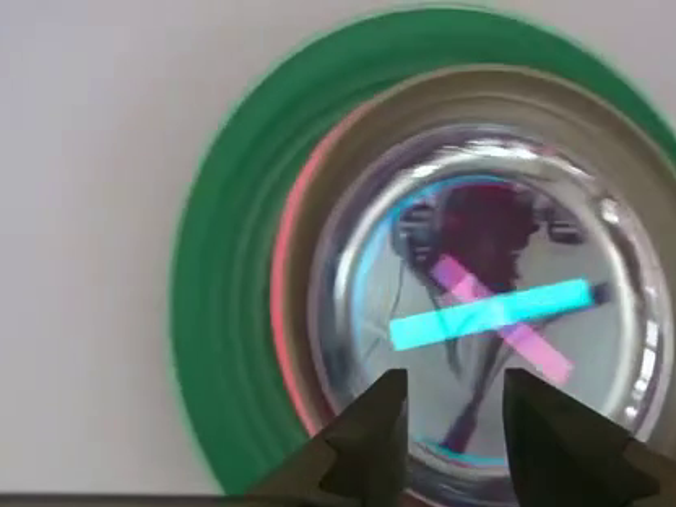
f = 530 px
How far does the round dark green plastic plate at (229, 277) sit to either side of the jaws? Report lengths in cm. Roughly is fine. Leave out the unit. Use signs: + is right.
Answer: -7
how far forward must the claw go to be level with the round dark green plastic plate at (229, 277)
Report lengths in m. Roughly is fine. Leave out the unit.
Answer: 0.08
